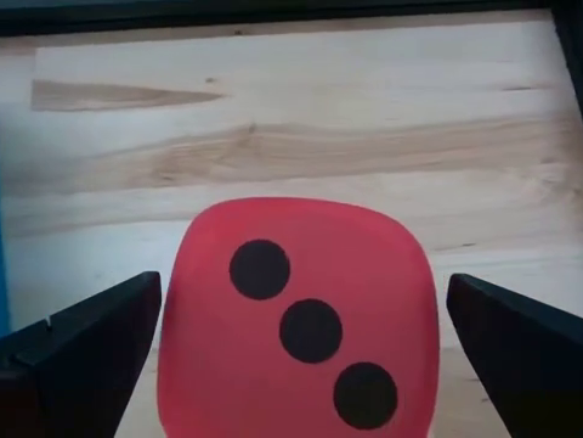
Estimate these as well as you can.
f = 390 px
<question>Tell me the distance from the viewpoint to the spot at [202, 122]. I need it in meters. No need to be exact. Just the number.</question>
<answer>0.21</answer>
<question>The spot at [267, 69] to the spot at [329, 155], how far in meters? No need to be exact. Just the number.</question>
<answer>0.06</answer>
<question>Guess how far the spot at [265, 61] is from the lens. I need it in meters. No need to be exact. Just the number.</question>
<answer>0.22</answer>
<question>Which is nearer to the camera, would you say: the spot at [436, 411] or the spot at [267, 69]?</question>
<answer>spot at [436, 411]</answer>
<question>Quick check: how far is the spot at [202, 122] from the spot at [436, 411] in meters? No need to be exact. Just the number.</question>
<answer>0.18</answer>
